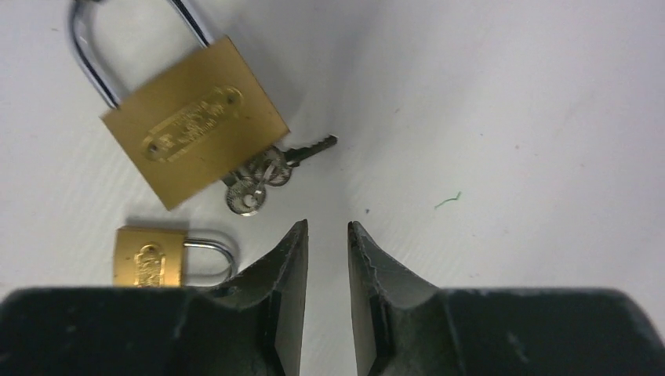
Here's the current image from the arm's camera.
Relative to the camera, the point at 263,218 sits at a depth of 0.177 m.
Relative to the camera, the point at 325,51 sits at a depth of 0.165 m.
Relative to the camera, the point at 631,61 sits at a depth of 0.188 m.
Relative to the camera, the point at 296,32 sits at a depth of 0.161 m.
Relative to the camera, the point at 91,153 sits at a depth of 0.159 m.
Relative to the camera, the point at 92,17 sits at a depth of 0.149 m.
